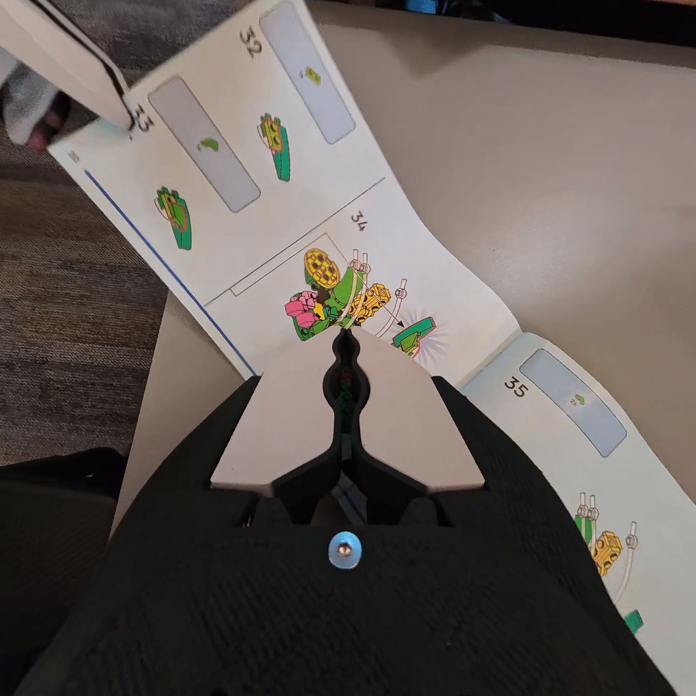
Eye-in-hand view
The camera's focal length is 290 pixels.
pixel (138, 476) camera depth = 131 mm.
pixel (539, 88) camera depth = 188 mm.
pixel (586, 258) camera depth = 164 mm.
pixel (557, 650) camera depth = 40 mm.
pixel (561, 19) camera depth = 205 mm.
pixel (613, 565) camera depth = 132 mm.
